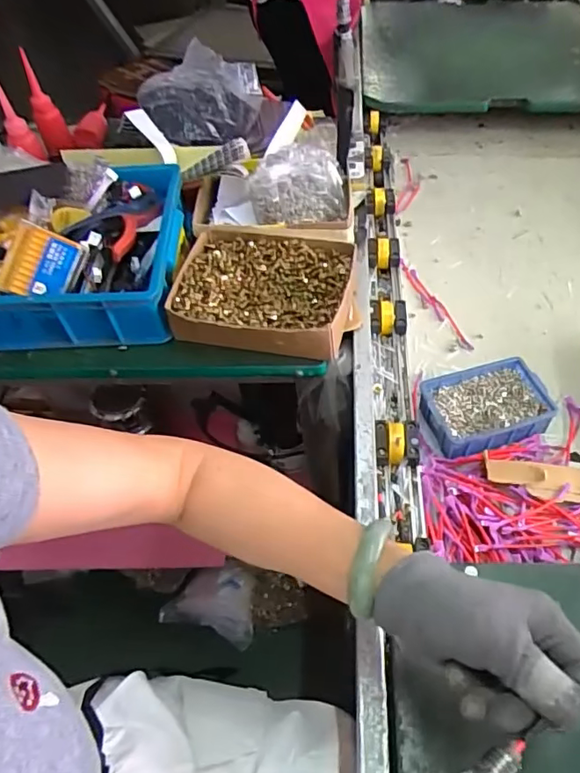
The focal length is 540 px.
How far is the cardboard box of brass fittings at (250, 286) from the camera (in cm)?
69.5
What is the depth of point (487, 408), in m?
0.66
